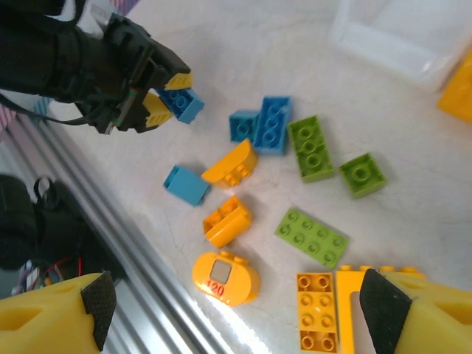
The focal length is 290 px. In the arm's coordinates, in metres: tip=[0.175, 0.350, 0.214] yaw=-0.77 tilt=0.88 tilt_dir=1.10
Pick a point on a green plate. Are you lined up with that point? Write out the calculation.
Green plate: at (311, 236)
Going straight down, the gripper lands at: (306, 287)
Error right in the picture ≈ 0.008 m
Error up in the picture ≈ 0.046 m
Picture right, in the arm's axes = (cos(yaw), sin(yaw)) = (cos(-0.77), sin(-0.77)) = (0.718, -0.696)
Picture up, in the arm's axes = (-sin(yaw), cos(yaw)) = (0.696, 0.718)
Move = error right × picture right + error up × picture up = 0.008 × (0.718, -0.696) + 0.046 × (0.696, 0.718) = (0.038, 0.027) m
New position = tip + move = (0.175, 0.350) + (0.038, 0.027) = (0.213, 0.377) m
Length of the move = √(0.038² + 0.027²) = 0.047 m
Lined up (within 0.02 m)? 0.047 ≥ 0.02, so no
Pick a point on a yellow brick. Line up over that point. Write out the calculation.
Yellow brick: at (318, 310)
Going straight down, the gripper lands at: (306, 287)
Error right in the picture ≈ 0.009 m
Error up in the picture ≈ -0.019 m
Picture right, in the arm's axes = (cos(yaw), sin(yaw)) = (cos(-0.77), sin(-0.77)) = (0.718, -0.696)
Picture up, in the arm's axes = (-sin(yaw), cos(yaw)) = (0.696, 0.718)
Move = error right × picture right + error up × picture up = 0.009 × (0.718, -0.696) + (-0.019) × (0.696, 0.718) = (-0.007, -0.020) m
New position = tip + move = (0.175, 0.350) + (-0.007, -0.020) = (0.168, 0.330) m
Length of the move = √((-0.007)² + (-0.020)²) = 0.021 m
Lined up before the move (within 0.02 m)? 0.021 ≥ 0.02, so no
